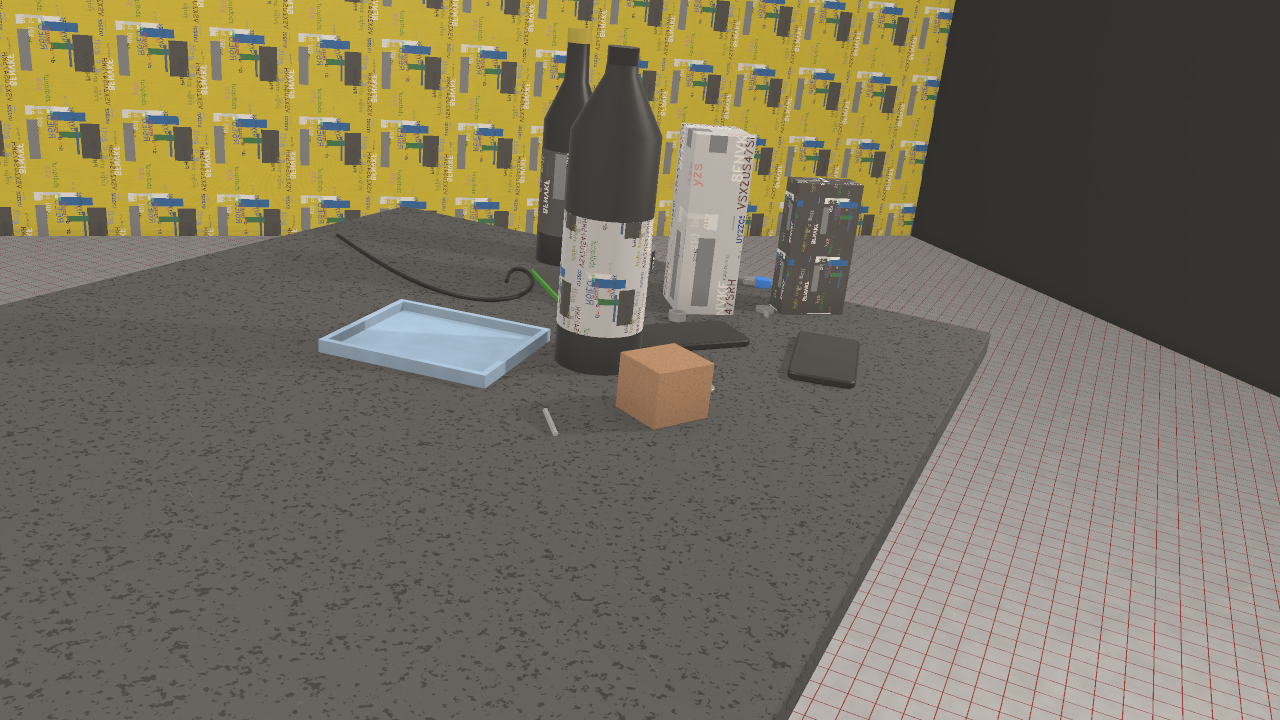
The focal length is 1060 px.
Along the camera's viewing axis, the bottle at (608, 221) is 1.00 meters out.
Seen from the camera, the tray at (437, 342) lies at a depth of 1.09 meters.
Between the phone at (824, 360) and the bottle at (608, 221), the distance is 0.29 meters.
